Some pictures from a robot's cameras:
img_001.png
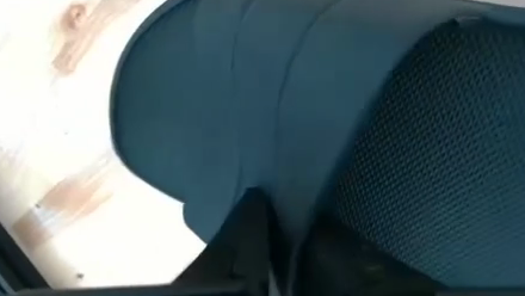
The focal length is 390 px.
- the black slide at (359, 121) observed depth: 8.2 cm
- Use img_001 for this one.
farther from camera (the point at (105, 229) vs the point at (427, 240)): The point at (105, 229)
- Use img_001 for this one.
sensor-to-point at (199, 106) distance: 13.4 cm
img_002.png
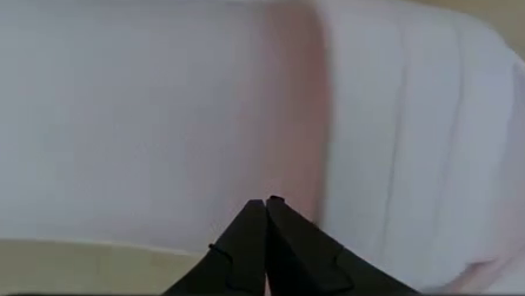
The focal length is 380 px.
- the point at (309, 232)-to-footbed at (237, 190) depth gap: 5.4 cm
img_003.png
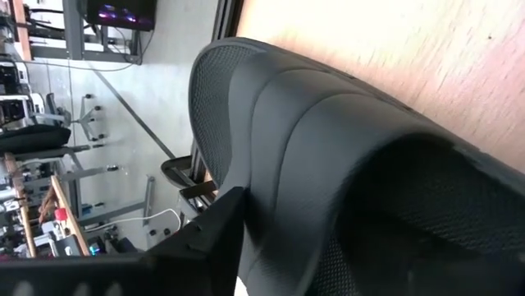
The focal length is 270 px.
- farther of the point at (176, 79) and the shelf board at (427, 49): The point at (176, 79)
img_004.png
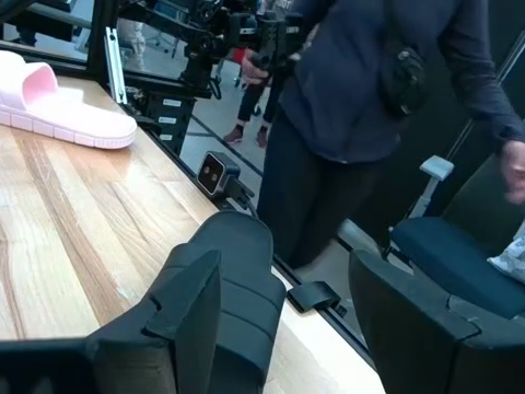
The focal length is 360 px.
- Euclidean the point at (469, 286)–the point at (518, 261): 23.0 cm
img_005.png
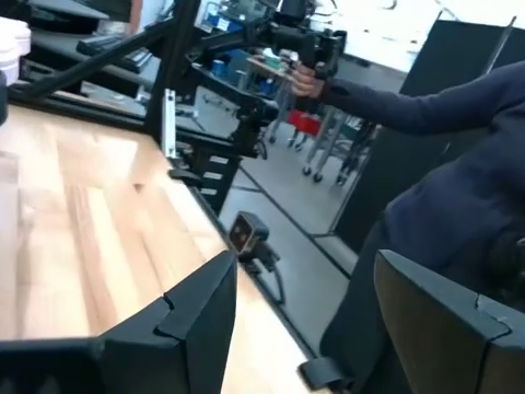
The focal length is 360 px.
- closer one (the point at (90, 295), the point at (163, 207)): The point at (90, 295)
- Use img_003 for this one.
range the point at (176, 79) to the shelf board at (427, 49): 208.9 cm
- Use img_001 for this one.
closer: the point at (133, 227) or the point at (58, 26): The point at (58, 26)
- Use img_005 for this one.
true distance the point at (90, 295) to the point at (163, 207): 20.8 cm
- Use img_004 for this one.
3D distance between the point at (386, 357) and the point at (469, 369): 2.9 cm
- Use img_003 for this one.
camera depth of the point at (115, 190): 354.2 cm
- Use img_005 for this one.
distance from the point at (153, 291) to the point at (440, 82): 227.9 cm
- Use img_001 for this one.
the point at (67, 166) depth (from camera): 20.6 cm
